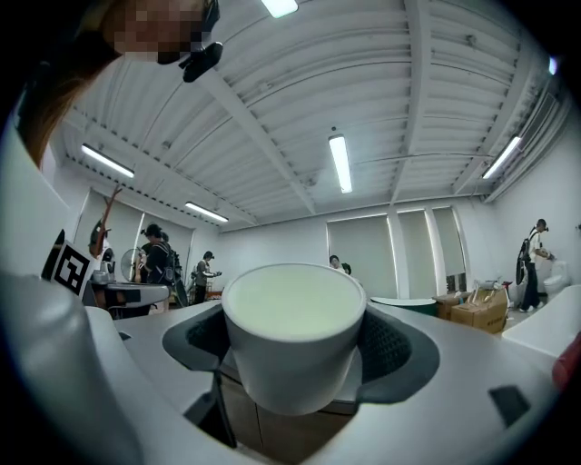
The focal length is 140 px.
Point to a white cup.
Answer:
[291, 341]

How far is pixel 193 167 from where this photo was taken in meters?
2.324

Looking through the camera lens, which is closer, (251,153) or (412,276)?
(251,153)

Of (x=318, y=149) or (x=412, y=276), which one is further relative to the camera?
(x=412, y=276)

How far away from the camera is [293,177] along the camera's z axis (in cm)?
261.3

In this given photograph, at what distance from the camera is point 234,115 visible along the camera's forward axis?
1.293 m

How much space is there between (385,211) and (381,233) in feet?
2.184

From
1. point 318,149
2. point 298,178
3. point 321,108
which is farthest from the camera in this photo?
point 298,178

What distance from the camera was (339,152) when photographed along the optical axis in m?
1.653

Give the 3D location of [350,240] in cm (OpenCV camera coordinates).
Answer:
(165.0, 20.9, 372.0)

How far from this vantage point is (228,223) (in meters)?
5.426

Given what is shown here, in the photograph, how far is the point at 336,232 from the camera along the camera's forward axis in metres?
3.962

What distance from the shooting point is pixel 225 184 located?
297.0 cm

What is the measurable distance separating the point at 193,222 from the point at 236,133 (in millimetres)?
4243

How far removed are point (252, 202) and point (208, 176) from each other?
1.393 metres

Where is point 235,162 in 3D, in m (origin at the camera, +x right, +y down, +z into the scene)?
(-1.076, -1.340, 2.335)

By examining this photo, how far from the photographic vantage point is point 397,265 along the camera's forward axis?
116.40 inches

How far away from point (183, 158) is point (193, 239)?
3.522m
